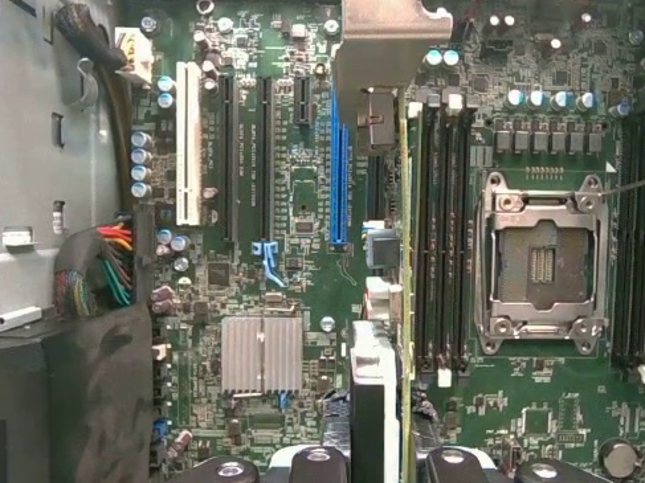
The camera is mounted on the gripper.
The actual distance between the point at (236,328) and the point at (477,19) is close to 22 cm.
The range from the camera to the point at (458,46) is 29 cm.
The distance from the camera to the point at (158,359) comes out to 29 cm.
The distance between the lens and the motherboard at (566,434) is 29 cm.
Taking depth into account, the point at (187,371) and the motherboard at (566,434) are 22 cm apart.
The estimated distance from the point at (254,383) to the point at (458,46) is 22 cm.
